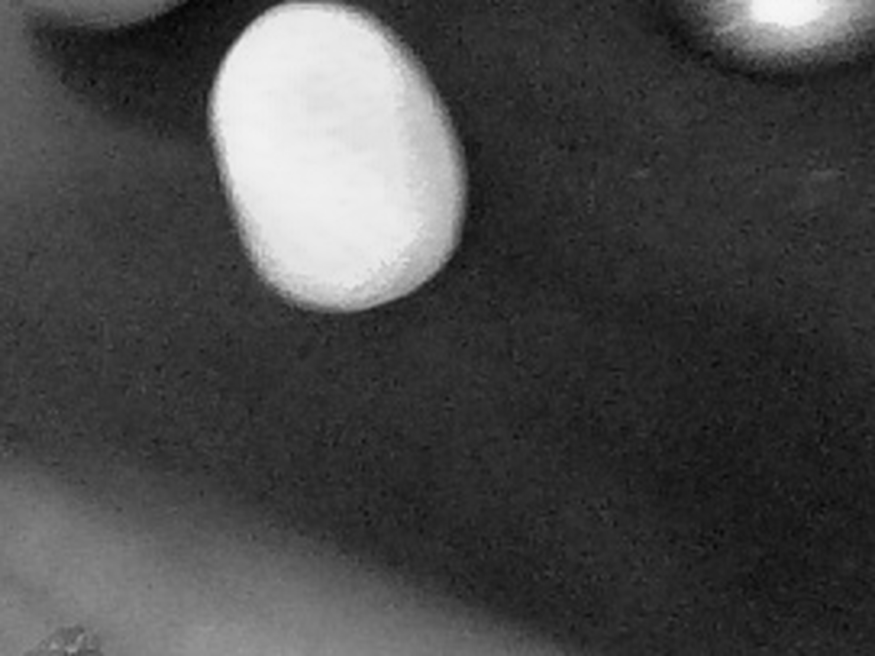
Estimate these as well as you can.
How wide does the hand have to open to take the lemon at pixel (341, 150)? 5.8 centimetres
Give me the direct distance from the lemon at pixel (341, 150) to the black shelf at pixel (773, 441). 12.9 centimetres
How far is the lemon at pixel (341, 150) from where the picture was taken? 30.1 centimetres
